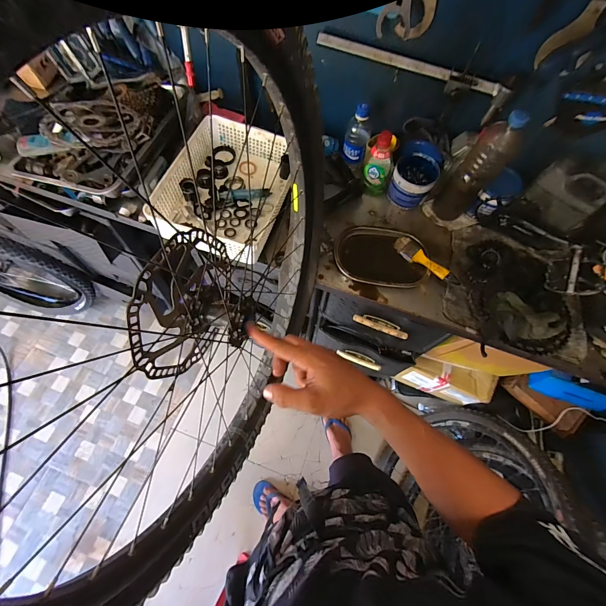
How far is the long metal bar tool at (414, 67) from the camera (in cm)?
62.0
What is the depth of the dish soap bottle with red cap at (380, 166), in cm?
74.4
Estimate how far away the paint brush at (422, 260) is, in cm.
69.0
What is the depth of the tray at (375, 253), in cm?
70.2
